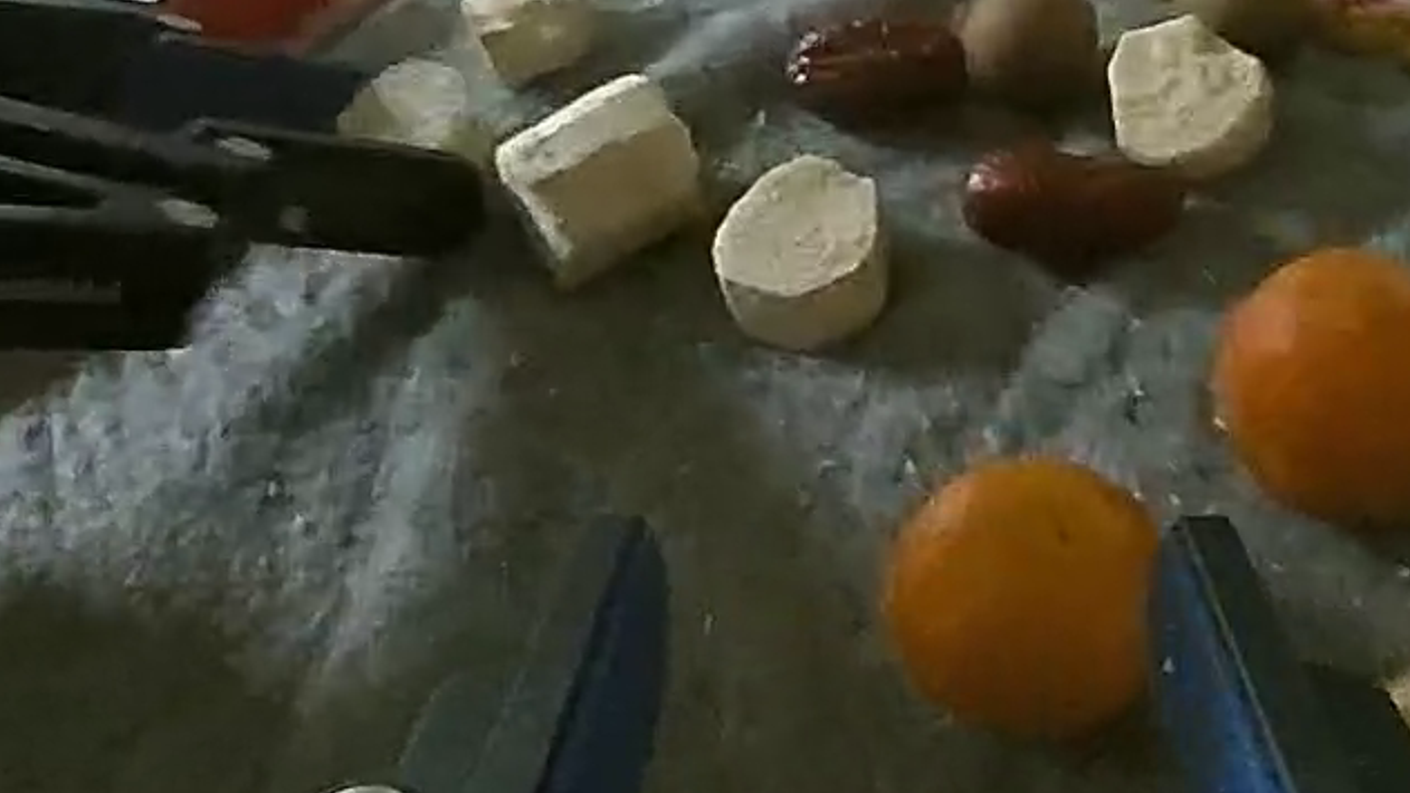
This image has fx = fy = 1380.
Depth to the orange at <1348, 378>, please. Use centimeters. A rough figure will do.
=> 15 centimeters
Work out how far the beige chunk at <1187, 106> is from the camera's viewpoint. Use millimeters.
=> 204 millimeters
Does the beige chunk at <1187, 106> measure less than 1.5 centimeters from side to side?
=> no
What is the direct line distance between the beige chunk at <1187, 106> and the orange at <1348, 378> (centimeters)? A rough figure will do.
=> 6 centimeters
